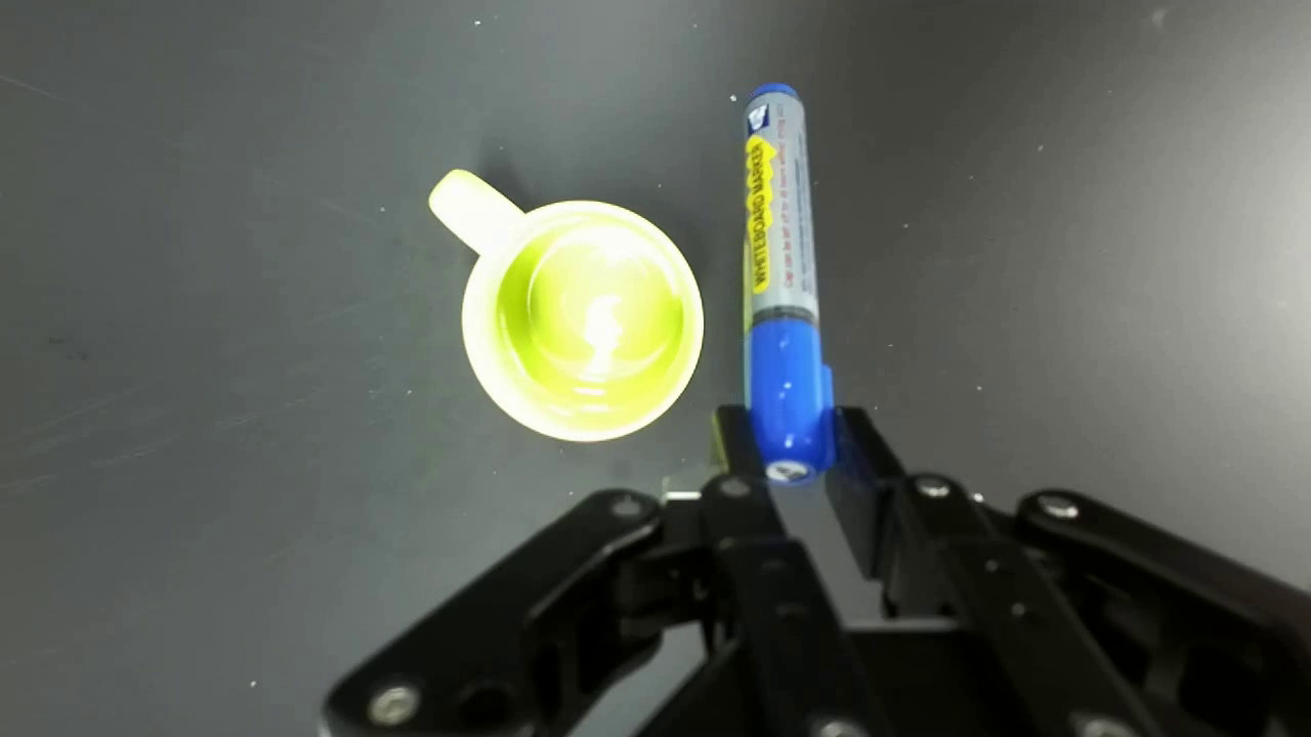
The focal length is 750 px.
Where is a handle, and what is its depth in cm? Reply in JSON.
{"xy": [471, 208], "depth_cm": 28.5}
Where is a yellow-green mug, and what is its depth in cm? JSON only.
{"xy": [580, 315], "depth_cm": 35.8}
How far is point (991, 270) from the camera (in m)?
0.362
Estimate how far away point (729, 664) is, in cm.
8.9
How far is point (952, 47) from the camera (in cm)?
34.4
